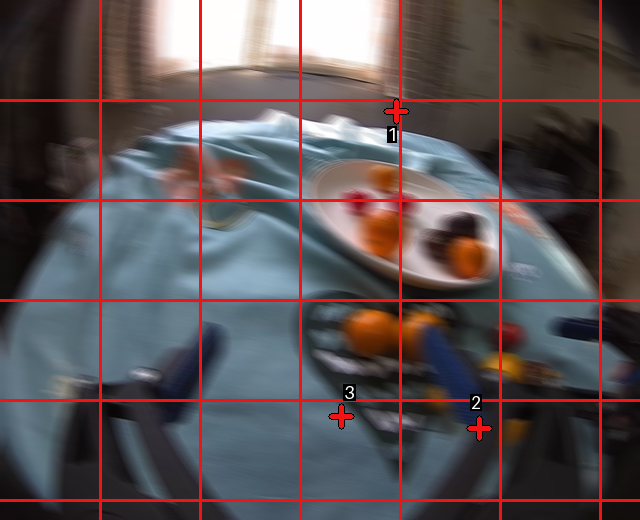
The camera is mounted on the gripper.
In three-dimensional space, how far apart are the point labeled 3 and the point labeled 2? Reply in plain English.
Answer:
distance from the point labeled 3 to the point labeled 2 is roughly 11.3 centimetres
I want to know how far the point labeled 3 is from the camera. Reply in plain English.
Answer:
In this image, the depth of the point labeled 3 is roughly 13.4 centimetres.
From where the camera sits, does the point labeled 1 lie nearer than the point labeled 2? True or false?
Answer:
false
